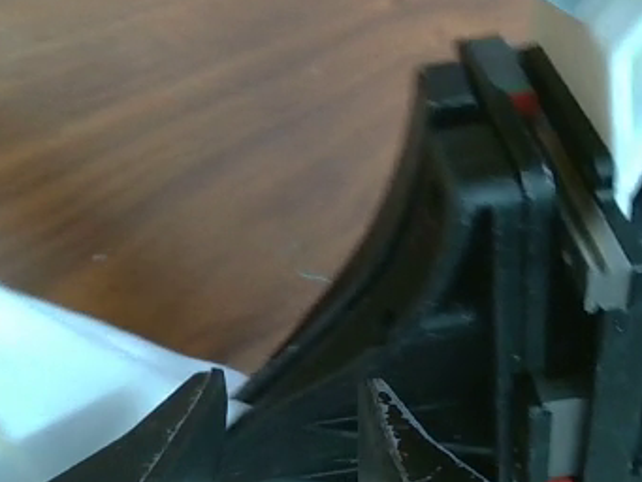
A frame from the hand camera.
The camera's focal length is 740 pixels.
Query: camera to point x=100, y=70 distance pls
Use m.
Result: 0.219 m
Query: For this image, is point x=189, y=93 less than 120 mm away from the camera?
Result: no
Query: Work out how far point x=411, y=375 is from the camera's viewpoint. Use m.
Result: 0.161 m
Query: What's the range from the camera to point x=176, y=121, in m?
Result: 0.237 m
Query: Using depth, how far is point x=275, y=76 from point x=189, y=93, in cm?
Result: 4.0 cm
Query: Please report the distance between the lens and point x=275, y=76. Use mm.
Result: 270 mm
